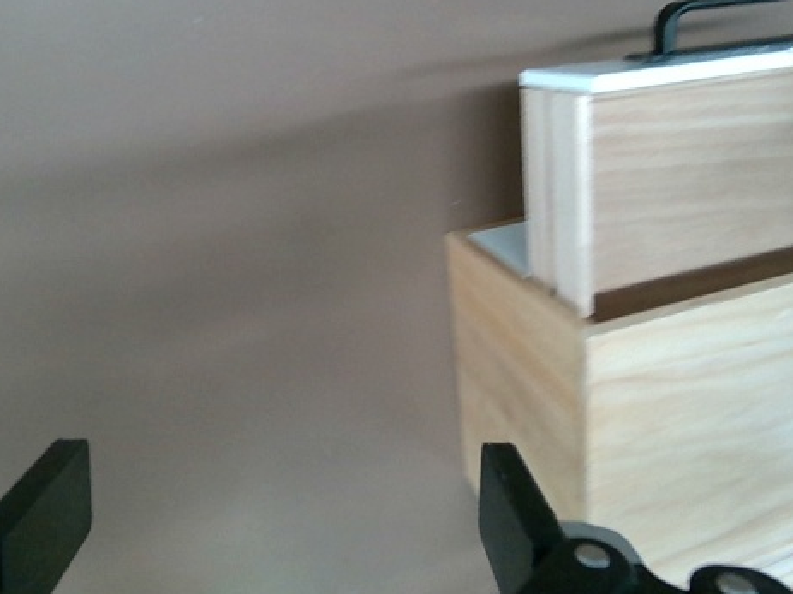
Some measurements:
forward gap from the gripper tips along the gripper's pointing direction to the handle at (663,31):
26.1 centimetres
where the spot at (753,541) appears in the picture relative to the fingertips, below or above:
below
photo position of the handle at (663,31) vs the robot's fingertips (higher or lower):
higher
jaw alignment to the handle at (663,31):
21.9 centimetres right, then 14.9 centimetres up
